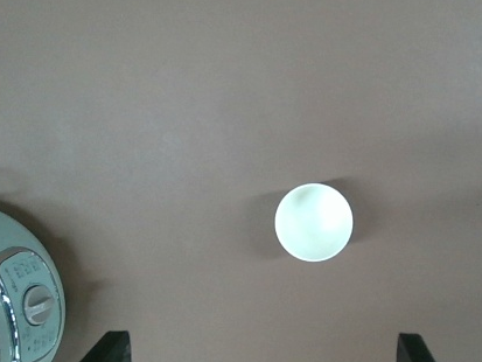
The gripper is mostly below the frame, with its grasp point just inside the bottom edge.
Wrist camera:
Question: does the gripper's pointing line pass within 2 cm of the white cup
Answer: no

Question: Along the gripper's forward direction, how far do the fingertips have left to the white cup?
Answer: 33.9 cm ahead.

